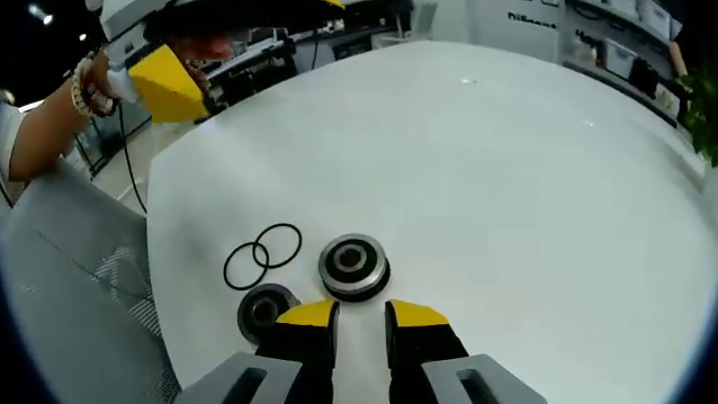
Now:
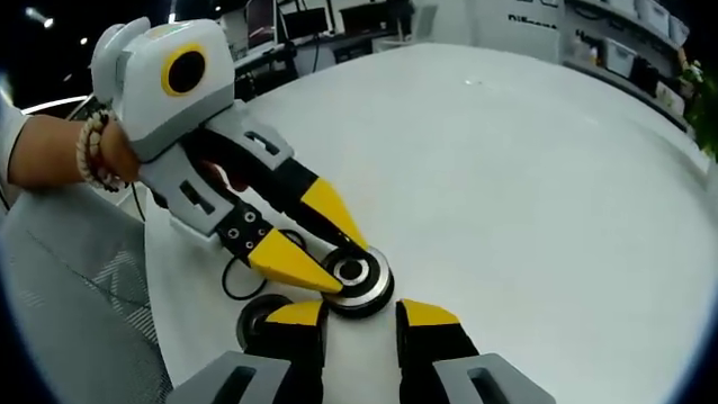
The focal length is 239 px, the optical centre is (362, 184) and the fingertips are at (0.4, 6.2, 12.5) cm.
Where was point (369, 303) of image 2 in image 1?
[365, 289]
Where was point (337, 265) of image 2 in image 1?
[336, 252]
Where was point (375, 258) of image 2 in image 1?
[371, 248]
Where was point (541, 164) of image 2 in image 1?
[535, 163]
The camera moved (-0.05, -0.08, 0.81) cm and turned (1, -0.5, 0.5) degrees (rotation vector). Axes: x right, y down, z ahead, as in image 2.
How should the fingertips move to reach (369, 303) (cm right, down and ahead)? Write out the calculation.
In image 1: (365, 289)
Lens distortion: small
With the camera's turn undone = (365, 289) rotated by (-1, 0.5, -0.5) degrees = (368, 294)
Parallax in y = 294 - 303 = -9 px, too small to triangulate
Estimated depth: about 11.6 cm
Right of the camera: about 0.4 cm
Down from the camera: about 6.3 cm
Offset = (right, down, depth) - fingertips = (0.4, 6.3, 11.6) - (0.4, 6.2, 12.5) = (0.0, 0.1, -0.9) cm
Would closing now pinch that exact spot? yes
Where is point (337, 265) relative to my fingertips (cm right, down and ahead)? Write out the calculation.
In image 1: (336, 252)
Lens distortion: small
With the camera's turn undone = (336, 252) rotated by (-1, 0.5, -0.5) degrees = (339, 257)
Parallax in y = 257 - 265 = -8 px, too small to triangulate
Estimated depth: about 13.1 cm
Right of the camera: about -1.5 cm
Down from the camera: about 4.6 cm
Offset = (right, down, depth) - fingertips = (-1.5, 4.6, 13.1) - (0.4, 6.2, 12.5) = (-1.9, -1.6, 0.6) cm
Would closing now pinch that exact spot? maybe
